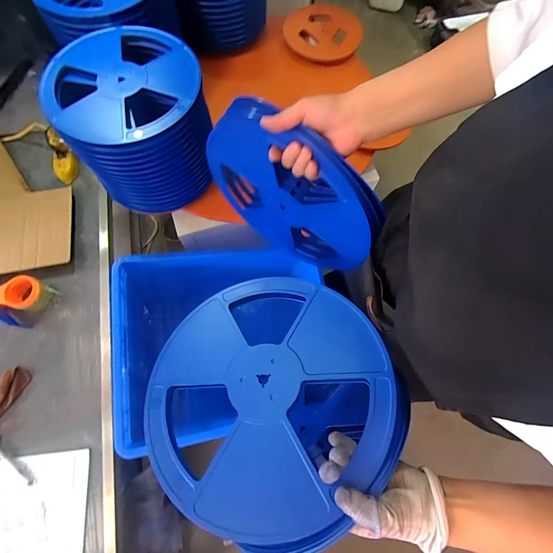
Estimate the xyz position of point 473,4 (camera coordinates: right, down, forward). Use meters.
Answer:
(1.133, -1.561, 1.744)

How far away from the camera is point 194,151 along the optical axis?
2.409ft

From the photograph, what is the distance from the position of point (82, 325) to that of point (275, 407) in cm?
68.9

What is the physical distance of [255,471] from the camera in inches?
13.74

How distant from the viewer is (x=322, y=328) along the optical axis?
433 millimetres

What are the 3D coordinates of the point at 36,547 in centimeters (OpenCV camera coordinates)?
(-51.1, 57.7, 64.6)

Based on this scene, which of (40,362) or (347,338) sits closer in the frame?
(347,338)

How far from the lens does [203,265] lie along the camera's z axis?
0.943 meters

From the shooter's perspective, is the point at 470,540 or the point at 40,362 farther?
the point at 40,362

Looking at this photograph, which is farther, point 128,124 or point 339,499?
point 128,124

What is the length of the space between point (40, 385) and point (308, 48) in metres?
1.317

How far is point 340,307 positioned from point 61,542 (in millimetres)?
792

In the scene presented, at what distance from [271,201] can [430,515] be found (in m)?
0.476

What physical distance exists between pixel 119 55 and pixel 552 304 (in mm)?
859

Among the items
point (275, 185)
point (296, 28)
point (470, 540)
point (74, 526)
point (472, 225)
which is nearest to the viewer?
point (472, 225)

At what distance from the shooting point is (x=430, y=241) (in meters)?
0.264

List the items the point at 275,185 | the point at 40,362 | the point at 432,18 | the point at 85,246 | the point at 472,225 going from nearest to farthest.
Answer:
the point at 472,225
the point at 275,185
the point at 40,362
the point at 85,246
the point at 432,18

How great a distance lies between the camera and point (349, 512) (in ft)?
1.012

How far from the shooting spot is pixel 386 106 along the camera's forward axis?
34.0 cm

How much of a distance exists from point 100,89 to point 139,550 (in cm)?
121.9

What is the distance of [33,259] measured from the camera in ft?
2.685

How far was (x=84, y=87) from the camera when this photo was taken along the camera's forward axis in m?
0.676

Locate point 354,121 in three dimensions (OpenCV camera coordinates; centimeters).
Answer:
(9.0, -17.8, 34.8)
